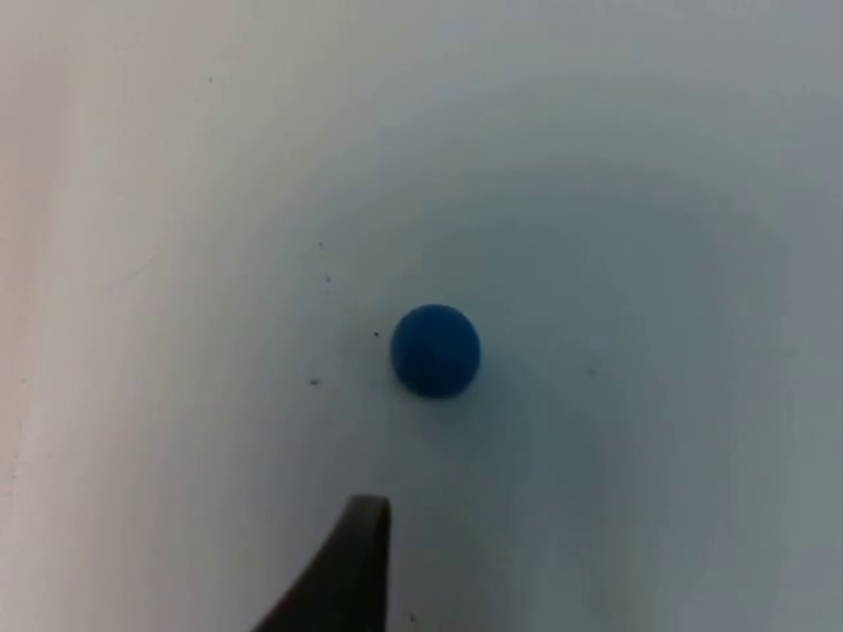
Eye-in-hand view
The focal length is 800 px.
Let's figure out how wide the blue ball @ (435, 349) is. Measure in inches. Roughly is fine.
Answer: 2 in
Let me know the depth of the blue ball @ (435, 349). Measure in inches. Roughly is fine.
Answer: Roughly 16 in from the viewpoint.
